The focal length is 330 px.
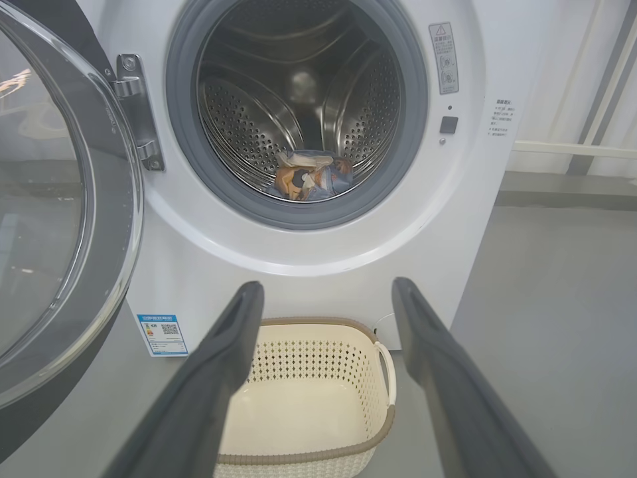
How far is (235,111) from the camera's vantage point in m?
0.647

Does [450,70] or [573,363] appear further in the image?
[573,363]

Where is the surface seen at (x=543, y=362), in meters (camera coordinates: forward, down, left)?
(0.613, 0.251, -0.453)

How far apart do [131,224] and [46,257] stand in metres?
0.076

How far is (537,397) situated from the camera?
0.549m

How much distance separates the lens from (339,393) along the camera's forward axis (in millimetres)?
574

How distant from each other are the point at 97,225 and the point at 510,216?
4.289 ft

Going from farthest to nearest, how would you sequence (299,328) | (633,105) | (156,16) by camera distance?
1. (633,105)
2. (299,328)
3. (156,16)

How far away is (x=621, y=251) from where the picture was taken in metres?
0.980

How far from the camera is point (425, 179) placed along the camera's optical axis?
452 millimetres

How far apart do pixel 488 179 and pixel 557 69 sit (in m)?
1.078

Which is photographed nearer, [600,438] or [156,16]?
[156,16]

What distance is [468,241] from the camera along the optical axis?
489 millimetres

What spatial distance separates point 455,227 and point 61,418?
708 millimetres

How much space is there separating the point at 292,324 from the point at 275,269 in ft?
0.329

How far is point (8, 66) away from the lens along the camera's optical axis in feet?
0.733

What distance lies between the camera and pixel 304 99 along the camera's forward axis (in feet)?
2.318

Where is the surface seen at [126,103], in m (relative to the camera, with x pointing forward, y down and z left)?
(0.361, -0.152, 0.215)

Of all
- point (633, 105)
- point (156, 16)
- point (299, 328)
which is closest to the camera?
point (156, 16)

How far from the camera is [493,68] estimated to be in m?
0.360

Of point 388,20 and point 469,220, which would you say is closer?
point 388,20

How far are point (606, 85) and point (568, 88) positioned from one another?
16.6cm

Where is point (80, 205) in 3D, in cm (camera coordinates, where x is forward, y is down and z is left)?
(30.6, -3.1, 22.2)
